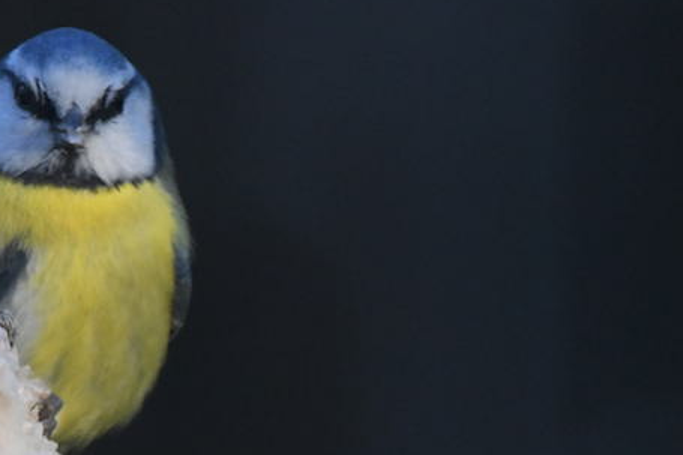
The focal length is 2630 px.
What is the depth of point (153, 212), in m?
0.471
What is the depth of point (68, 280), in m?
0.460
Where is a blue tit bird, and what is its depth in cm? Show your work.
Pixel: (69, 222)
Opposite edges: (29, 41), (113, 425)
Apparent size = √((113 − 29)² + (425 − 41)²) = 393 px
Physical size ≈ 6.9 cm
Distance from the camera = focal length × physical size ÷ apparent size = 2630 × 6.9 ÷ 393 = 46.2 cm
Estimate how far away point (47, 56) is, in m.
0.442
